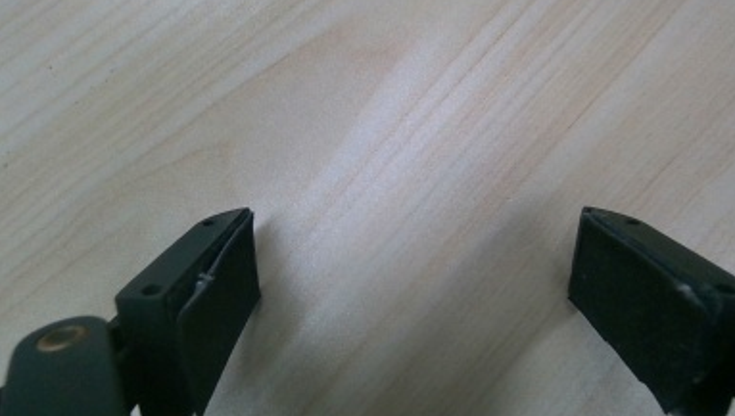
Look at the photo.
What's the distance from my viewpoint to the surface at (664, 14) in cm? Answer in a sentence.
The range from the camera to the surface at (664, 14) is 11.9 cm.

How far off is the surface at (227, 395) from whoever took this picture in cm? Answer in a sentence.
The distance between the lens and the surface at (227, 395) is 9.9 cm.

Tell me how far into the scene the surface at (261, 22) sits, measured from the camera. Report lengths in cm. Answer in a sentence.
From the lens, the surface at (261, 22) is about 12.0 cm away.

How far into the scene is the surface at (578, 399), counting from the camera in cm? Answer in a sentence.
The camera is separated from the surface at (578, 399) by 9.8 cm.

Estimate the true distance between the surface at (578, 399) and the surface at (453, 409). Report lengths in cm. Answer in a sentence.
In the real scene, the surface at (578, 399) and the surface at (453, 409) are separated by 3.0 cm, point to point.

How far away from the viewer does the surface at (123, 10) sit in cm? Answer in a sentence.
Seen from the camera, the surface at (123, 10) lies at a depth of 12.1 cm.

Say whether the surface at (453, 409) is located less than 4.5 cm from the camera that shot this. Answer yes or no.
No.

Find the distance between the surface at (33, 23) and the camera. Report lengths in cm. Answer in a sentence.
The distance from the camera to the surface at (33, 23) comes out to 12.0 cm.

